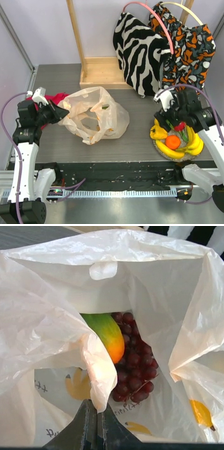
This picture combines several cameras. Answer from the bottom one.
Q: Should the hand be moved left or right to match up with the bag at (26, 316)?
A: left
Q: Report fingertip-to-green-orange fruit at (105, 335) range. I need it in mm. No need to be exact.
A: 247 millimetres
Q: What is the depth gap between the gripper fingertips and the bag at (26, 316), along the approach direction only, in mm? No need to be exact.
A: 50 millimetres
